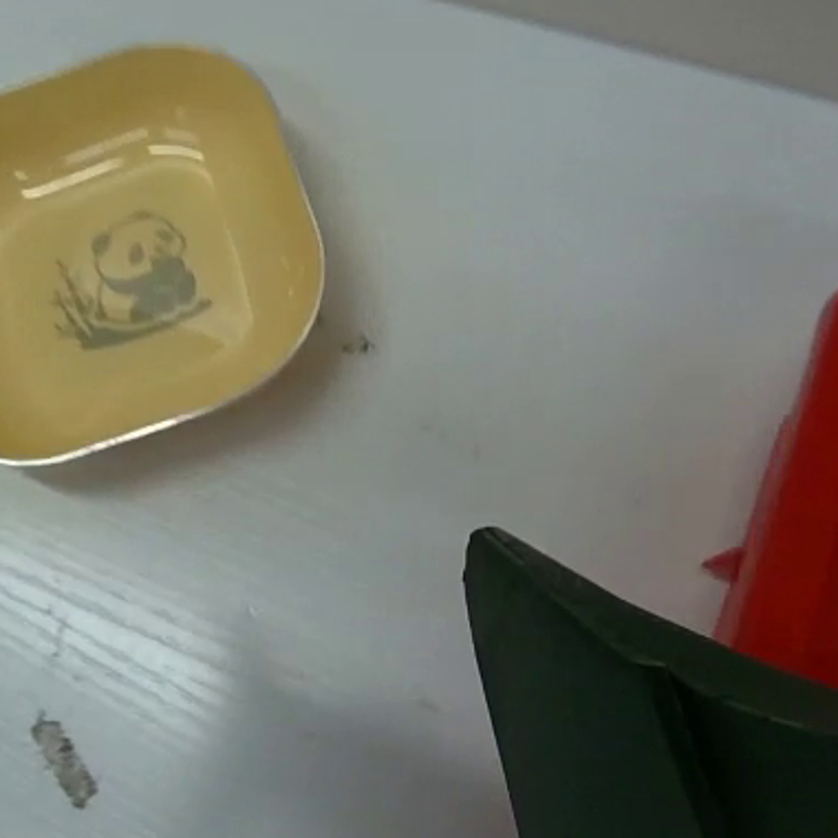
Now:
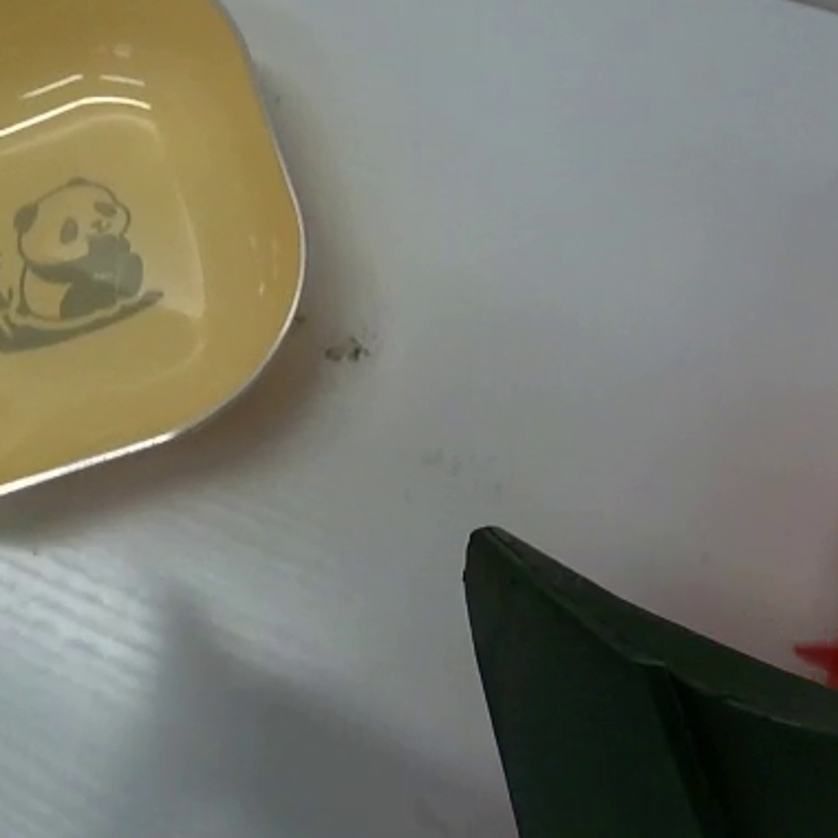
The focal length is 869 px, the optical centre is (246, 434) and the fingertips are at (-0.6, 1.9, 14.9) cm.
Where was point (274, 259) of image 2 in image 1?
[301, 276]
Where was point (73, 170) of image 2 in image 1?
[139, 206]
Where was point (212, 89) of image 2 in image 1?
[251, 143]
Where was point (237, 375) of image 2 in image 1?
[269, 363]
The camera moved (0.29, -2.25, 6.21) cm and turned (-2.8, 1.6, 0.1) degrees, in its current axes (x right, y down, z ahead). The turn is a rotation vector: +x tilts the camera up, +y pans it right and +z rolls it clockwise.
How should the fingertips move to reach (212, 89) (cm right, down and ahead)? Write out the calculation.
Match in image 1: (251, 143)
Lens distortion: small, but the parallax is too slight for a reliable depth
Depth ≈ 24.7 cm
Right of the camera = (x - centre x) * depth / focal length = (212 - 246) * 24.7 / 869 = -1.0 cm
Down from the camera = (y - centre y) * depth / focal length = (89 - 434) * 24.7 / 869 = -9.8 cm
Offset = (right, down, depth) - fingertips = (-1.0, -9.8, 24.7) - (-0.6, 1.9, 14.9) = (-0.4, -11.7, 9.8) cm
Between the fingers? no
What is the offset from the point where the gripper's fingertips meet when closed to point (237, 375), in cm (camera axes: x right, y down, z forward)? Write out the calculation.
Match in image 1: (269, 363)
Lens distortion: small
Corrected for the turn = (269, 363) rotated by (2.8, -1.6, -0.1) degrees = (245, 320)
Parallax in y = 320 - 375 = -55 px
Pixels from centre = 320 - 434 = -114 px
Depth = (focal length * move down - pixels from centre * move ahead) / parallax = (869 * (-2.25) - (-114) * 6.21) / (-55) = (-1955.25 - (-707.94)) / (-55) = -1247.31 / (-55) = 22.7 cm
Right of the camera = (x - centre x) * depth / focal length = (237 - 246) * 22.7 / 869 = -0.2 cm
Down from the camera = (y - centre y) * depth / focal length = (375 - 434) * 22.7 / 869 = -1.5 cm
Offset = (right, down, depth) - fingertips = (-0.2, -1.5, 22.7) - (-0.6, 1.9, 14.9) = (0.4, -3.4, 7.8) cm
Between the fingers? no
